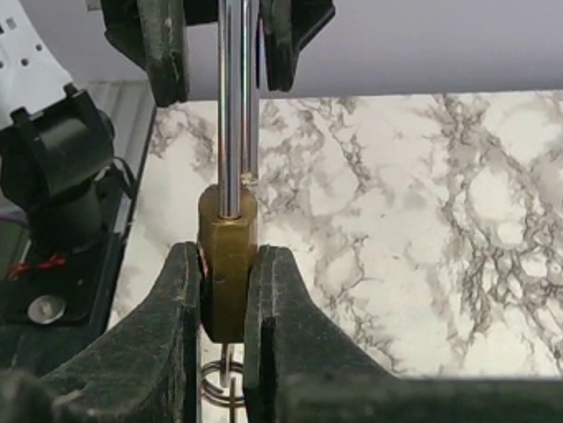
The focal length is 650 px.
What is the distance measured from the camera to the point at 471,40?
77.7 cm

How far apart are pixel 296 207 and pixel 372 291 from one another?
0.12 meters

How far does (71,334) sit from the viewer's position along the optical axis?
1.684ft

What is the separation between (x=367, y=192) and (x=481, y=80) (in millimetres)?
277

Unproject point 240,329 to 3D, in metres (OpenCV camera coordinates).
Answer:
(-0.008, 0.023, 0.131)

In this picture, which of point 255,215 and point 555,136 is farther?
point 555,136

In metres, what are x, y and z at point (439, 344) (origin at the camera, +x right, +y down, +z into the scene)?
(0.121, 0.101, 0.507)

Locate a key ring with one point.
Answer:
(215,382)

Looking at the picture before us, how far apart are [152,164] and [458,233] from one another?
1.049ft

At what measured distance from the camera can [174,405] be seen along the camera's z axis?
8.2 centimetres

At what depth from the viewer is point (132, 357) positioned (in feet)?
0.28

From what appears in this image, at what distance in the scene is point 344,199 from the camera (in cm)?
64.0

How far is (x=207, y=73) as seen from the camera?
2.644 feet

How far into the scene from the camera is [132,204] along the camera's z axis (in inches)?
25.14

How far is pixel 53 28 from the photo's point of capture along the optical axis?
76.4 centimetres

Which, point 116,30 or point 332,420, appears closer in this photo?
point 332,420

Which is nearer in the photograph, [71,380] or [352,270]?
[71,380]

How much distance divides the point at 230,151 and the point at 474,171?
23.07 inches
